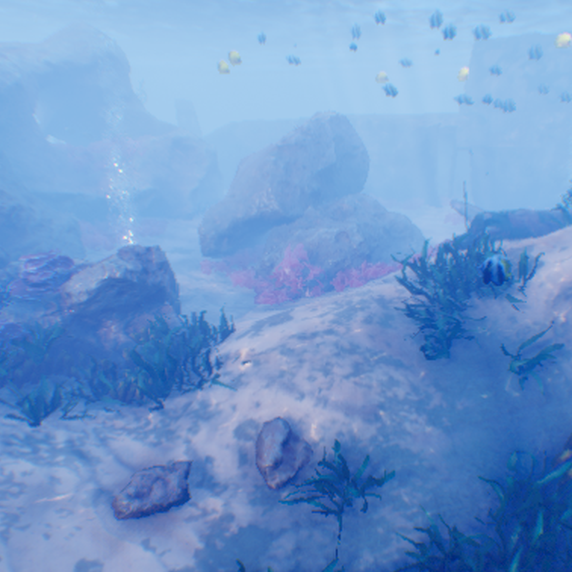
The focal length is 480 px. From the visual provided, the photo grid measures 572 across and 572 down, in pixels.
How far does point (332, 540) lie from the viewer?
6900 millimetres

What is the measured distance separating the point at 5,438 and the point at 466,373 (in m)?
8.21

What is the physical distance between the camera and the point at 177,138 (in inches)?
1156

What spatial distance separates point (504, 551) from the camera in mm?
6349

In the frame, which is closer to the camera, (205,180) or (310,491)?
(310,491)

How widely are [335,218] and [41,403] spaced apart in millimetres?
12857

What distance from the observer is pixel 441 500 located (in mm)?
7164

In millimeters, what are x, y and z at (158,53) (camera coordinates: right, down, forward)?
(-16647, -30753, 68416)

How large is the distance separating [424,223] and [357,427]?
72.8 ft

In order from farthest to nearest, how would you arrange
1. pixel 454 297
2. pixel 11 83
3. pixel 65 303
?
pixel 11 83
pixel 65 303
pixel 454 297

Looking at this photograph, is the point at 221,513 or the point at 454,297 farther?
the point at 454,297

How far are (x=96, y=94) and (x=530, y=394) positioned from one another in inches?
1151

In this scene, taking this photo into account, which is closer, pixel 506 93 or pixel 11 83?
pixel 11 83

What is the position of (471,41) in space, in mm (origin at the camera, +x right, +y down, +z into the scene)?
(18498, -24007, 47814)

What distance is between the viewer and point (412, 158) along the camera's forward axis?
33.8m

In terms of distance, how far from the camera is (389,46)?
174 ft

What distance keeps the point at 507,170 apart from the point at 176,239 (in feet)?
70.1

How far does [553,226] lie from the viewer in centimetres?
1321

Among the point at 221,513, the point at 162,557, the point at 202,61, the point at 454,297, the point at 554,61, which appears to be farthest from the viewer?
the point at 202,61

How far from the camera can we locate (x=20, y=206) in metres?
16.4

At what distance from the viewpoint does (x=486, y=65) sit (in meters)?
33.7

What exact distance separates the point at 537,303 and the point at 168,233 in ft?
64.3

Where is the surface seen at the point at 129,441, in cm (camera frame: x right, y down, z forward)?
(-278, 282, 886)
